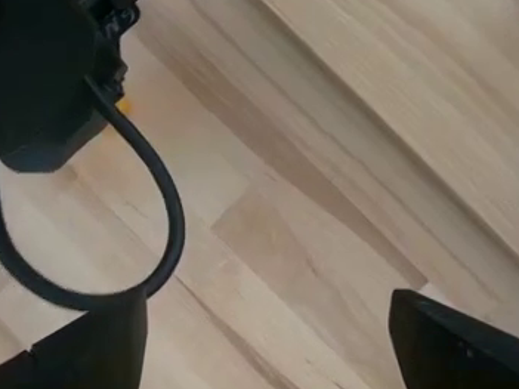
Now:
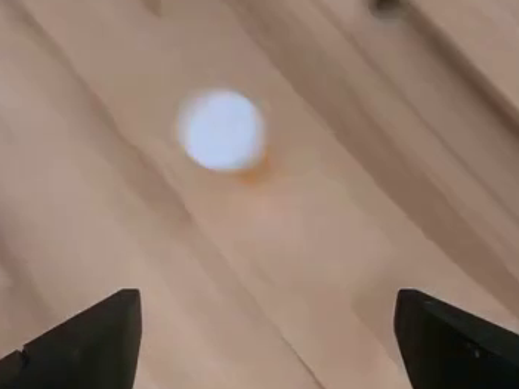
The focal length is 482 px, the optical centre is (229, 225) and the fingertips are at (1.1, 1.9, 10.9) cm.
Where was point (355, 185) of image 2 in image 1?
[208, 128]
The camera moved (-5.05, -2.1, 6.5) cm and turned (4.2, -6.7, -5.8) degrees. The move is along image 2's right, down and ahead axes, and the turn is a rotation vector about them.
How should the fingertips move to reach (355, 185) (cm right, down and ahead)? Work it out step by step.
Match in image 1: (208, 128)
Lens distortion: small
Without the rotation = (208, 128) rotated by (-4.2, 6.7, 5.8) degrees = (272, 165)
Disparity in x = 272 - 355 = -83 px
Pixels from centre = 272 - 229 = 43 px
Depth = (focal length * move right - pixels from centre * move ahead) / disparity = (482 * (-5.05) - 43 * 6.5) / (-83) = (-2434.1 - 279.5) / (-83) = -2713.6 / (-83) = 32.7 cm
Right of the camera = (x - centre x) * depth / focal length = (355 - 229) * 32.7 / 482 = 8.5 cm
Down from the camera = (y - centre y) * depth / focal length = (185 - 225) * 32.7 / 482 = -2.7 cm
From the fingertips = (right, down, depth) - fingertips = (8.5, -2.7, 32.7) - (1.1, 1.9, 10.9) = (7.4, -4.6, 21.8) cm
Between the fingers? no
